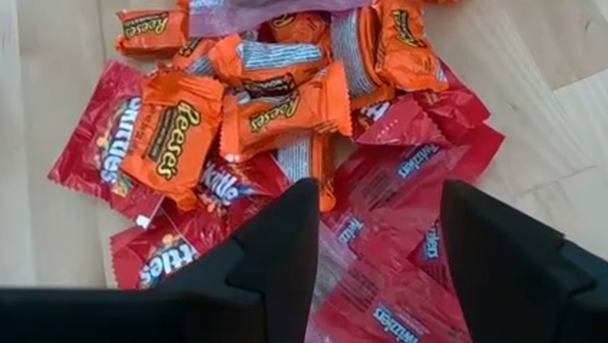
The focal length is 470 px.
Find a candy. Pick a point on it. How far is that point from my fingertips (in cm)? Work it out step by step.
Where the fingertips would meet: pixel (385, 193), depth ≈ 10.9 cm
Candy: pixel (266, 122), depth ≈ 25.1 cm
Ahead = object depth − fingertip depth = 25.1 − 10.9 = 14.2 cm
Right of the fingertips ≈ -5.1 cm
Down from the fingertips ≈ -1.4 cm
Straight-line distance = √(ahead² + right² + down²) = √(14.2² + (-5.1)² + (-1.4)²) = 15.2 cm
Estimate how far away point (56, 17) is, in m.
0.35
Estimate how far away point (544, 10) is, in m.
0.28
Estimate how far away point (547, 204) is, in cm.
24.0
